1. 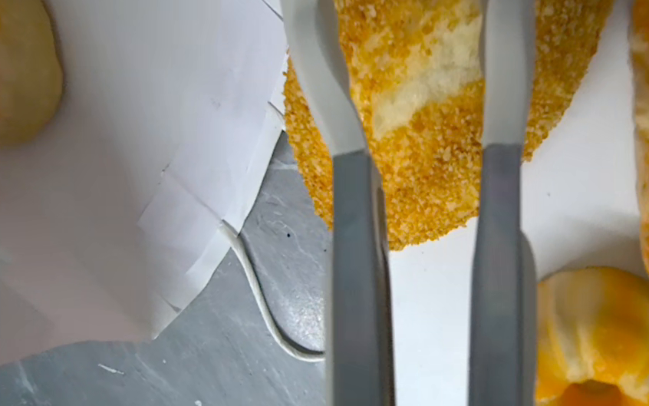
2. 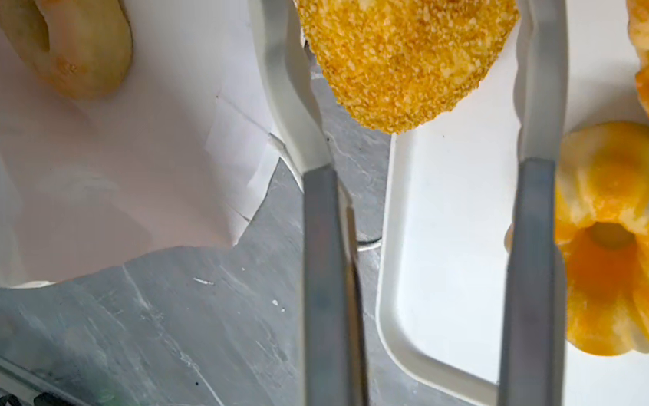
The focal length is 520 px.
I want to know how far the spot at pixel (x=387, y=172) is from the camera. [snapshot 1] ~17.5cm.
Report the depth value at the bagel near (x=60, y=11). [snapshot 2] ~33.4cm.
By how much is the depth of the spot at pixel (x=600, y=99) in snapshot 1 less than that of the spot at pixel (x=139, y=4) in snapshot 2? 15.3cm.
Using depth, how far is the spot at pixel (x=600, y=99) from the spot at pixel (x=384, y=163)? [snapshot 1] ~9.5cm.
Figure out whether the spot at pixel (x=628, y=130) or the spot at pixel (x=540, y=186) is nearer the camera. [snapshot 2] The spot at pixel (x=540, y=186).
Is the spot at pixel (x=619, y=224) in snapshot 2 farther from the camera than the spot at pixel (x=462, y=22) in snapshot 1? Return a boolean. True
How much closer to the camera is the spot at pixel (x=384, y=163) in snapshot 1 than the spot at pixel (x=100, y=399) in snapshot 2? 34.8cm.
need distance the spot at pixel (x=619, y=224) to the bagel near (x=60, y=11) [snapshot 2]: ~31.7cm.
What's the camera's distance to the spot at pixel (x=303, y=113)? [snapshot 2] ~10.3cm.
